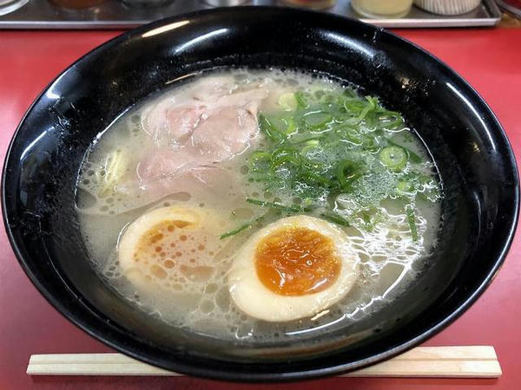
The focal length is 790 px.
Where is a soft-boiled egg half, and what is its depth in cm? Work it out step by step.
Pixel: (293, 269)
Opposite edges: (230, 293), (352, 248)
Size in the image = √((352 − 230)² + (293 − 248)²) = 130 px
Physical size ≈ 5.4 cm
Depth = focal length × physical size ÷ size in the image = 790 × 5.4 ÷ 130 = 32.8 cm
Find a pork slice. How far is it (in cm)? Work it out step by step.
Pixel: (225, 133)
Opposite edges: (192, 152), (256, 114)
Size in the image = √((256 − 192)² + (152 − 114)²) = 74 px
Physical size ≈ 3.7 cm
Depth = focal length × physical size ÷ size in the image = 790 × 3.7 ÷ 74 = 39.5 cm
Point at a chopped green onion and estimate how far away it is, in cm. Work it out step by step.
Pixel: (412, 222)
Opposite edges: (408, 205), (415, 241)
Size in the image = √((415 − 408)² + (241 − 205)²) = 37 px
Physical size ≈ 1.6 cm
Depth = focal length × physical size ÷ size in the image = 790 × 1.6 ÷ 37 = 34.2 cm
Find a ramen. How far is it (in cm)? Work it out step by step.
Pixel: (259, 204)
Opposite edges: (79, 204), (438, 202)
Size in the image = √((438 − 79)² + (204 − 202)²) = 359 px
Physical size ≈ 16.3 cm
Depth = focal length × physical size ÷ size in the image = 790 × 16.3 ÷ 359 = 35.9 cm
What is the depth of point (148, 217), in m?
0.347
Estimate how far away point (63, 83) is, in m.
0.368
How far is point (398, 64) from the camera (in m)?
0.395
